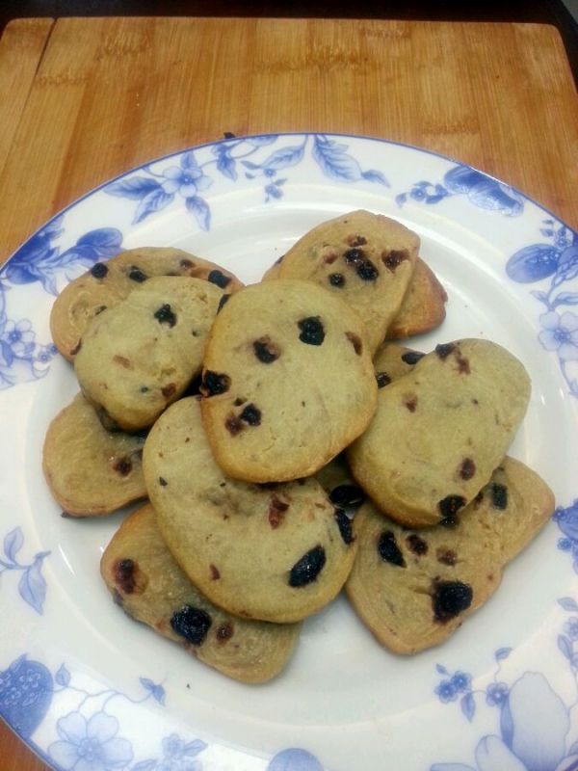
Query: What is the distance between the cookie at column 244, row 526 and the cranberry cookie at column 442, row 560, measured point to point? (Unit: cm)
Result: About 5.4 cm.
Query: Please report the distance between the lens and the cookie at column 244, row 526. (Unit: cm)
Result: About 25.6 cm.
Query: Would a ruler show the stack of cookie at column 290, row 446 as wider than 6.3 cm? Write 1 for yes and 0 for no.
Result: 1
